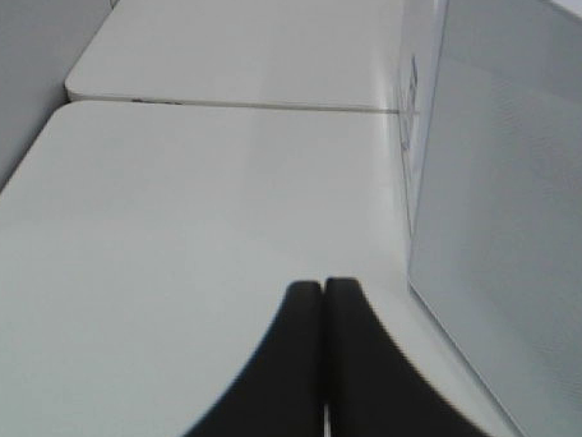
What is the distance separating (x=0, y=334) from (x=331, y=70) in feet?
1.388

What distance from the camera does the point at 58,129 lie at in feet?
2.058

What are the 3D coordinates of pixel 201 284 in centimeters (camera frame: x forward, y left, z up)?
(47.9, 6.7, -4.8)

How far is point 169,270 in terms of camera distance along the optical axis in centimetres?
49.1

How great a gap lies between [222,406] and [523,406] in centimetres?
33.5

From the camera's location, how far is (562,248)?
11.57 inches

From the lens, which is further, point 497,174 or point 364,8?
point 364,8

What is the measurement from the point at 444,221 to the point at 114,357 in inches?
9.24

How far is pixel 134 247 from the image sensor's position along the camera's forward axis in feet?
1.672

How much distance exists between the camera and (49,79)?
64.6cm

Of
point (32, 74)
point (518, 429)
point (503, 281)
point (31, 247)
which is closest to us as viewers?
point (503, 281)

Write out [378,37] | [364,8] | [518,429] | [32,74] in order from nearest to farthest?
[518,429]
[32,74]
[378,37]
[364,8]

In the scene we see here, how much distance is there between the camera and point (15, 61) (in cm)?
58.3

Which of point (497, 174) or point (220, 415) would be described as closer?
point (220, 415)

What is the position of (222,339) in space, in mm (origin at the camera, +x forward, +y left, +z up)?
(442, 46, -82)

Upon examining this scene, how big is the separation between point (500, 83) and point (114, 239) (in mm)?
337

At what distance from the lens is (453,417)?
75 millimetres

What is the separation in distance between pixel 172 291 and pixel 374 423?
1.355ft

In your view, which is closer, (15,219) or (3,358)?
(3,358)

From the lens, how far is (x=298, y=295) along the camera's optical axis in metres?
0.111

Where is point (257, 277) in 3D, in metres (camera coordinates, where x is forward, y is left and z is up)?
(0.481, 0.025, -0.044)

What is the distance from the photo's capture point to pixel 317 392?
0.304 feet

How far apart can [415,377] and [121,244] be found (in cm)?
45.2
